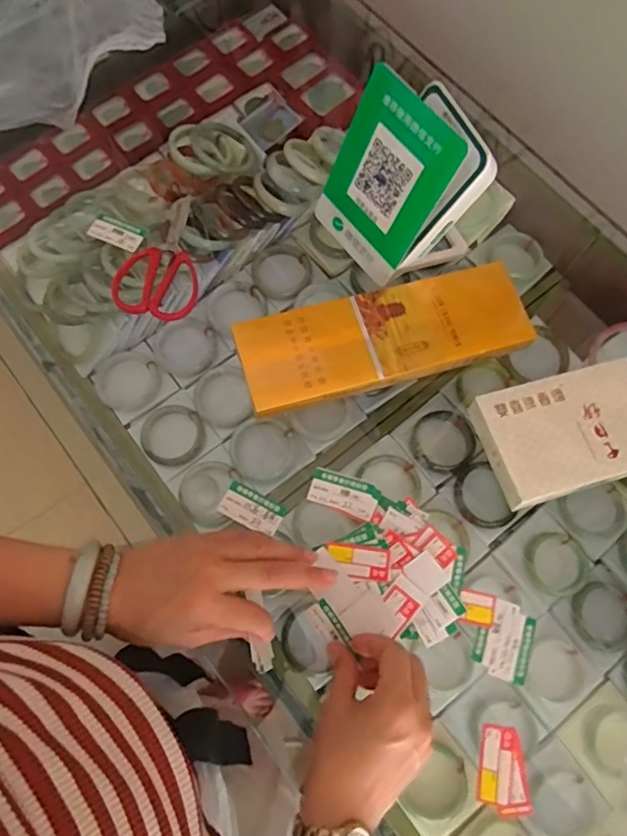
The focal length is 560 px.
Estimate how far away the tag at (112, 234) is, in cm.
57.0
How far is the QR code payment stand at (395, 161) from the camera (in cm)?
51.5
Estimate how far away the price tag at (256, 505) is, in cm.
48.0
